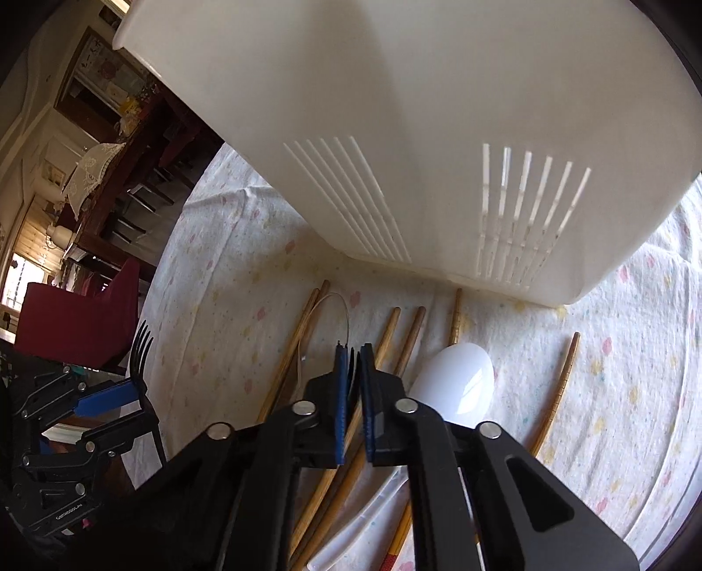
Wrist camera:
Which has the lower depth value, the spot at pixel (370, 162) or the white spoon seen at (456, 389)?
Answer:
spot at pixel (370, 162)
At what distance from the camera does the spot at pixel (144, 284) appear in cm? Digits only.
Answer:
132.7
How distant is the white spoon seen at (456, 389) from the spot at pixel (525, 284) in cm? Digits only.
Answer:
5.3
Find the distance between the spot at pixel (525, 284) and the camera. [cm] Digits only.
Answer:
9.4
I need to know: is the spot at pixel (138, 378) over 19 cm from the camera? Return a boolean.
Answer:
false
